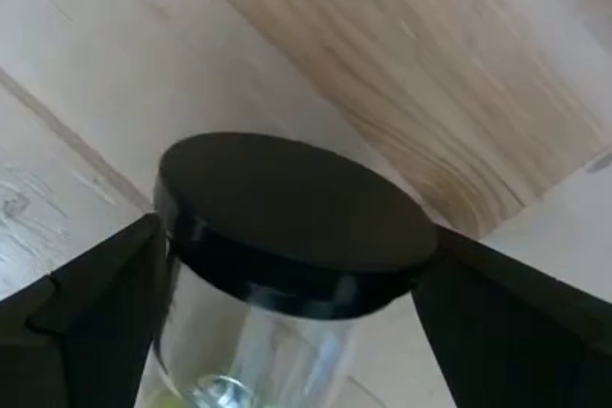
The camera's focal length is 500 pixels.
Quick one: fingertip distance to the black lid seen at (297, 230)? 0.030 m
